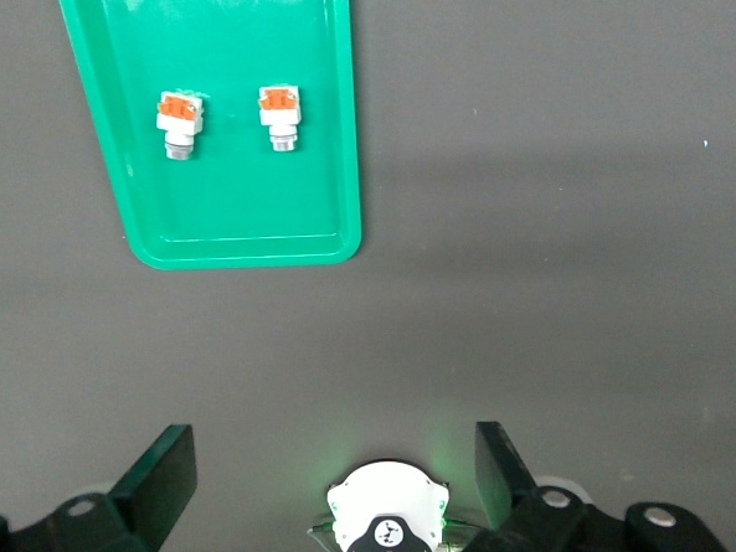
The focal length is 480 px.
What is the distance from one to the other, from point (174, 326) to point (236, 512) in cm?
36.2

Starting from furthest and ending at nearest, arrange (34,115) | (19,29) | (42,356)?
(42,356) → (34,115) → (19,29)

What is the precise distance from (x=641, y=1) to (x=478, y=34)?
153 millimetres

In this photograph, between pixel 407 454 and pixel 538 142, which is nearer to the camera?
pixel 538 142

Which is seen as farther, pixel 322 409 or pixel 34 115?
pixel 322 409

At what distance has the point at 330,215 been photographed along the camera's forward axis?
1.809 ft

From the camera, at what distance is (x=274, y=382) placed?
2.171ft

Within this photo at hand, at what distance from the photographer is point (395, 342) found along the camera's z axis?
630 millimetres

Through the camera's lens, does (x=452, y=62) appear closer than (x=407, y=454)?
Yes

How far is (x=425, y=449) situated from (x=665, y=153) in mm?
498

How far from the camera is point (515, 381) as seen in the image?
2.151 ft

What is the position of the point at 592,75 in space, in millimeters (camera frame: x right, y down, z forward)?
(226, -203, 481)

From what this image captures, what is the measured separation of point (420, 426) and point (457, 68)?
476 millimetres

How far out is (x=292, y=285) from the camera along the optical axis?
0.59 m

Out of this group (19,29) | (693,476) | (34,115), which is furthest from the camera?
(693,476)

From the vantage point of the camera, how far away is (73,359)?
65.0 cm

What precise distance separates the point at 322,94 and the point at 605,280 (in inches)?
15.70

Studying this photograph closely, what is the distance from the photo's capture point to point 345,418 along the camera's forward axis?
68.9 cm

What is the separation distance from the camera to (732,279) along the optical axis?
0.58 meters

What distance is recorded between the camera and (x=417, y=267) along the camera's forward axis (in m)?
0.58

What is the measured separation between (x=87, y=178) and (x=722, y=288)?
0.77 m

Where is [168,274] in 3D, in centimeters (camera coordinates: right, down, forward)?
(-24.6, -0.2, 59.0)

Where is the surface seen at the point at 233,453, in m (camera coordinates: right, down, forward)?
(-0.202, 0.268, 0.724)
